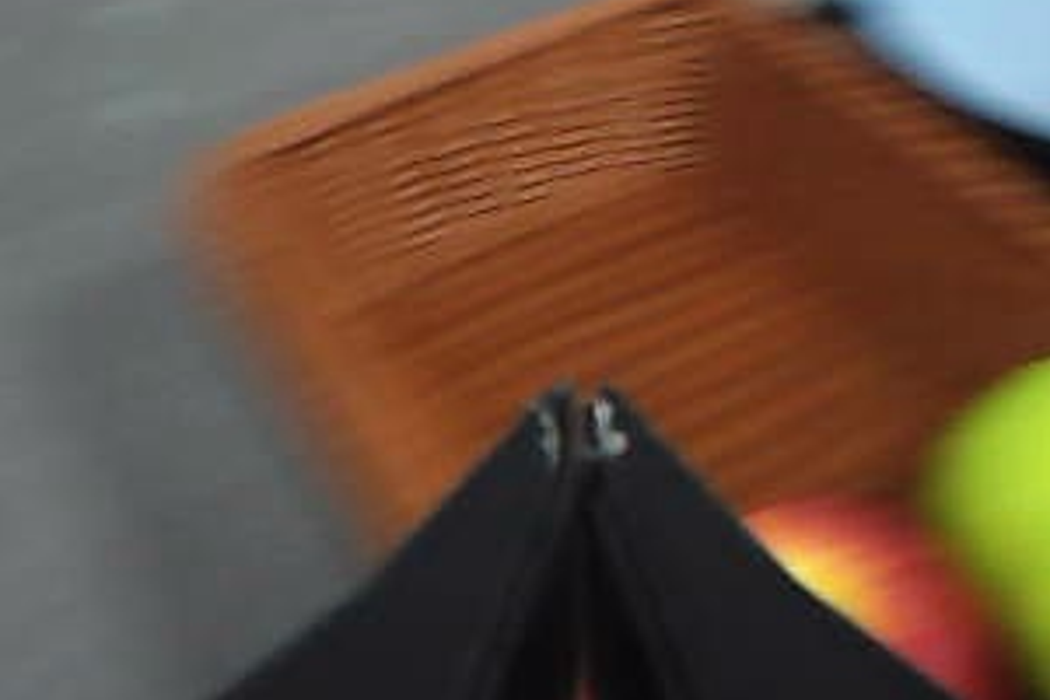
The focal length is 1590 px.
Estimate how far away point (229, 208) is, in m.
0.439
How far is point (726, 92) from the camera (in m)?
0.502
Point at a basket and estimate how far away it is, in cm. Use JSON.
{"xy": [666, 190], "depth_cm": 51.0}
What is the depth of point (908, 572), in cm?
31.6
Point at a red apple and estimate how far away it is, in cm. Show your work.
Position in the image: (859, 554)
Edge pixels: (792, 504), (1010, 663)
Size in pixels = √((1010 − 792)² + (663 − 504)²) = 270 px
True size ≈ 5.2 cm
Distance = focal length × true size ÷ size in pixels = 1590 × 5.2 ÷ 270 = 30.6 cm
